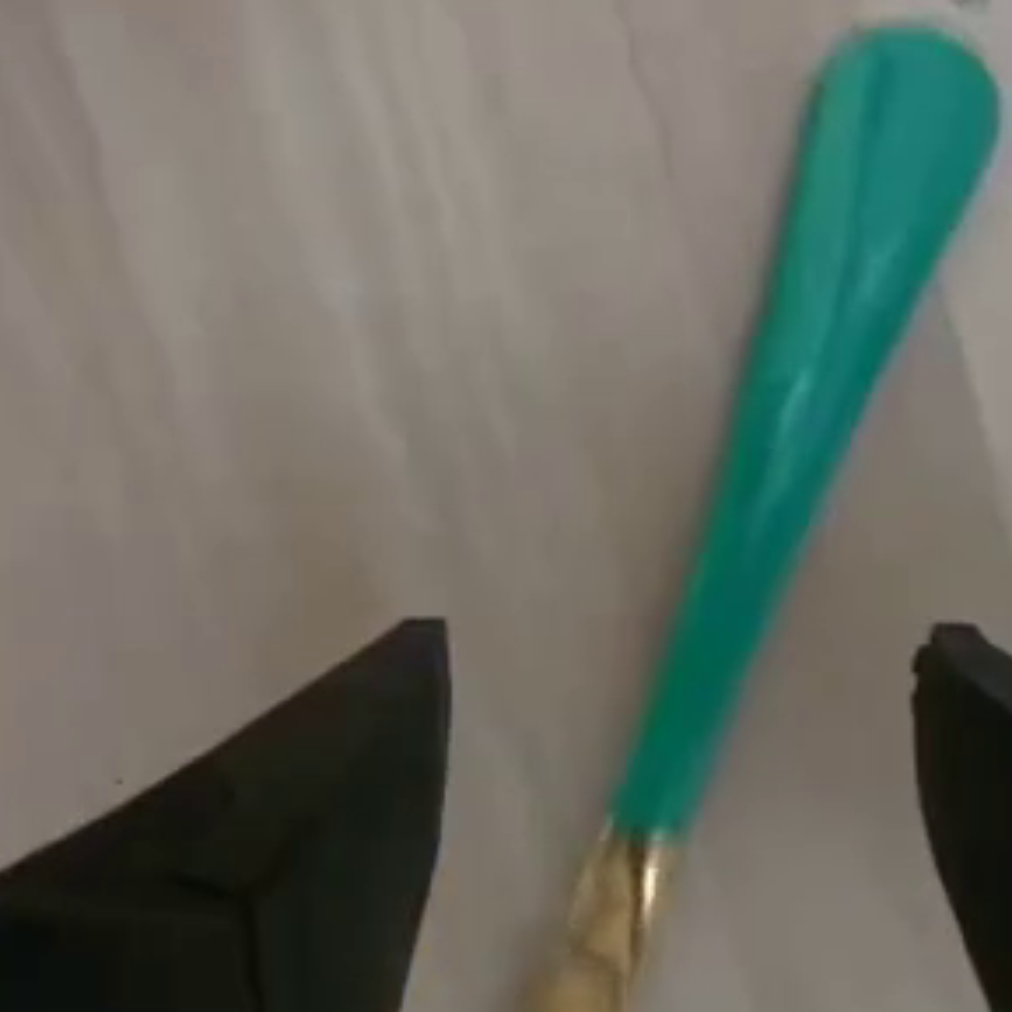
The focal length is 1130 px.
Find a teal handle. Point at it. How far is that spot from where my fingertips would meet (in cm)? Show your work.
Where the fingertips would meet: at (687, 659), depth: about 10.9 cm
Teal handle: at (901, 124), depth: about 13.1 cm
Ahead = object depth - fingertip depth = 13.1 - 10.9 = 2.2 cm
Right of the fingertips: about 2.7 cm
Down from the fingertips: about -5.9 cm
Total distance = sqrt(ahead^2 + right^2 + down^2) = sqrt(2.2^2 + 2.7^2 + (-5.9)^2) = 6.9 cm
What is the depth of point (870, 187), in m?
0.131
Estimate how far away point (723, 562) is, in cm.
13.4
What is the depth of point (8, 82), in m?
0.132
